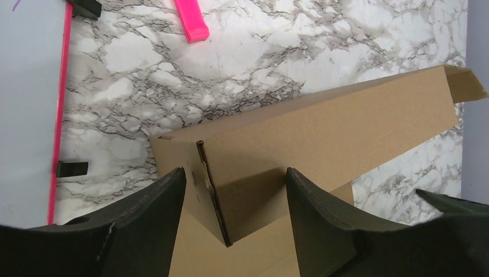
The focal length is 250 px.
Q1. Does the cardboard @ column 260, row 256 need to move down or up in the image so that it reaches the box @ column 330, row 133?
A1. Up

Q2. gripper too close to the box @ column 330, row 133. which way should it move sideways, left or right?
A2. Left

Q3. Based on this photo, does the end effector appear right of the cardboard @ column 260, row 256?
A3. No

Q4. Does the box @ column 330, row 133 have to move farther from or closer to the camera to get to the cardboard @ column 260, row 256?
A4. Farther

